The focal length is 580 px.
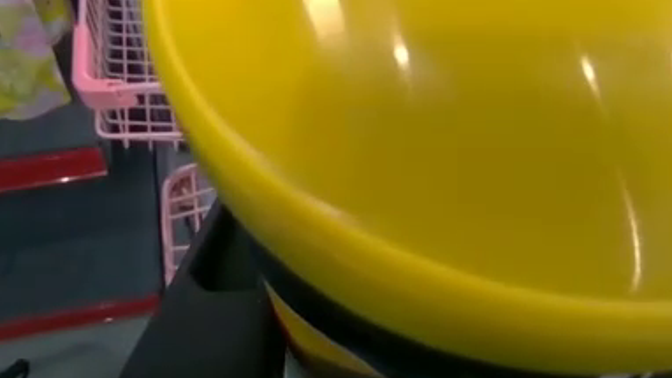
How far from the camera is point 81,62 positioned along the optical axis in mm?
497

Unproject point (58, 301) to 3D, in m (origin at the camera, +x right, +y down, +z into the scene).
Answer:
(-0.481, 0.194, 1.021)

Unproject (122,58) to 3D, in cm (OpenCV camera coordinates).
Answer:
(-22.5, -13.7, 59.9)

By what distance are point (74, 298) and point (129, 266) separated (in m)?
0.102

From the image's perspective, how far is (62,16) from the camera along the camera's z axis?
0.690 m

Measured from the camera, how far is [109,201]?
1093 mm

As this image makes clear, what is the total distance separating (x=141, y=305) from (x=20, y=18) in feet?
1.943

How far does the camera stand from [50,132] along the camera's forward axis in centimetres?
70.8

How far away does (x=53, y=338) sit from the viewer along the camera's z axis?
3.513 feet

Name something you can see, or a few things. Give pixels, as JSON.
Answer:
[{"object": "yellow-lidded can", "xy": [539, 88]}]

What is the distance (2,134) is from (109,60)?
22.7cm

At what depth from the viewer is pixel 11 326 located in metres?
1.009

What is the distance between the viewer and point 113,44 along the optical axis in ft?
1.941

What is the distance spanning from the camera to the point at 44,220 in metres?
1.067
